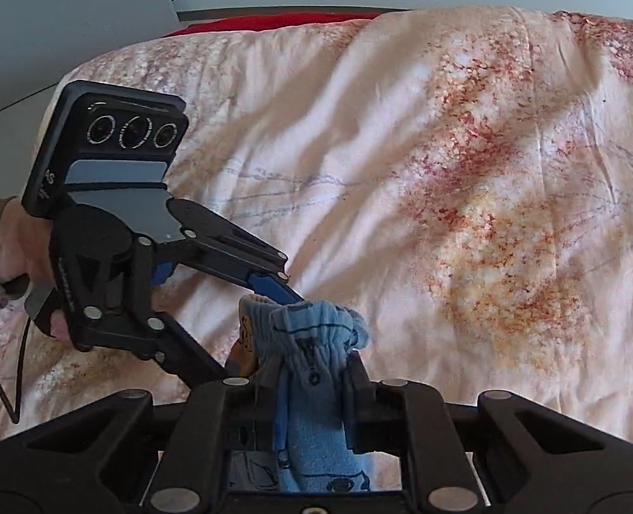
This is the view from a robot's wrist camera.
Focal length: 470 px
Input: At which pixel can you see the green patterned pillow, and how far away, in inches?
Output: I can't see the green patterned pillow here.
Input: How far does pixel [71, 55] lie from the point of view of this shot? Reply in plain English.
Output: 53.2 in or so.
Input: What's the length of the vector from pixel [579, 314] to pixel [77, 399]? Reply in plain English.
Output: It comes to 13.9 in.
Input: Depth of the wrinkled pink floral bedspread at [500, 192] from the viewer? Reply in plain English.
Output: The depth is 12.8 in.
